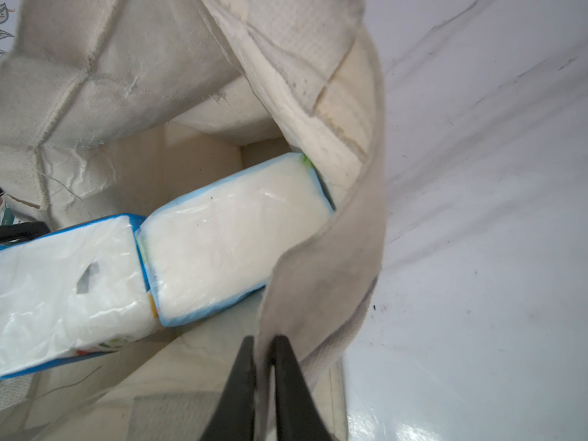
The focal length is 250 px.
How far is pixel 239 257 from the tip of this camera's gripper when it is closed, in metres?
0.040

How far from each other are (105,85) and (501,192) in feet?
1.122

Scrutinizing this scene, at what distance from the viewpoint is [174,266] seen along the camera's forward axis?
0.115 meters

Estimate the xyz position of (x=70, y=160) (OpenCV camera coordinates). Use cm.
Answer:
(-15.7, -3.9, 15.4)

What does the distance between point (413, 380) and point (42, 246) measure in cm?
31.7

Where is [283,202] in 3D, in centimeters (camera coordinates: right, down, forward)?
(-0.6, -0.8, 11.9)

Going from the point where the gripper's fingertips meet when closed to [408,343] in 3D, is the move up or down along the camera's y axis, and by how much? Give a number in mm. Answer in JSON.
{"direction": "down", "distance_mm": 67}

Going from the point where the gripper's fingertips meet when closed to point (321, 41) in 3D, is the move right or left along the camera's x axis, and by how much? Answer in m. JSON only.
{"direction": "right", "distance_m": 0.020}

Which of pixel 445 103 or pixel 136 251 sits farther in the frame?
pixel 445 103

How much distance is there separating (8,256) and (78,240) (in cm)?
3.9

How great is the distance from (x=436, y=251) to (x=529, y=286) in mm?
74

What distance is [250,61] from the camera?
0.323 feet

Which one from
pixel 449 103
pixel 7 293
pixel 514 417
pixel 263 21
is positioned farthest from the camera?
pixel 449 103

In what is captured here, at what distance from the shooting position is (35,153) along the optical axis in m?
0.138

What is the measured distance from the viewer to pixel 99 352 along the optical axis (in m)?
0.126

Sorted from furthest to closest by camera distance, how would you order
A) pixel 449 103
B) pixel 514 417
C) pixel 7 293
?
pixel 449 103 → pixel 514 417 → pixel 7 293

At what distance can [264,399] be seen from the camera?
0.082 meters

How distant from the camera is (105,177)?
0.176m

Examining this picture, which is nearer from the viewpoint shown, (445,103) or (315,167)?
(315,167)

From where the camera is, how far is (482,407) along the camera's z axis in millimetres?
247

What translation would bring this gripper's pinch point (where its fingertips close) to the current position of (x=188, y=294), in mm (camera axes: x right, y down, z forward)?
(-40, -14, 18)

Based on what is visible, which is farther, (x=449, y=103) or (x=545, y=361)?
(x=449, y=103)

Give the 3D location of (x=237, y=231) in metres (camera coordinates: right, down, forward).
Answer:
(-0.028, 0.005, 0.118)

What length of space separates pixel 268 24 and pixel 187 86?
11.3 cm

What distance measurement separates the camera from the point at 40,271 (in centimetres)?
11.4

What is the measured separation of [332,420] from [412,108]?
32.9cm

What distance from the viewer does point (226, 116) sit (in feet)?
0.790
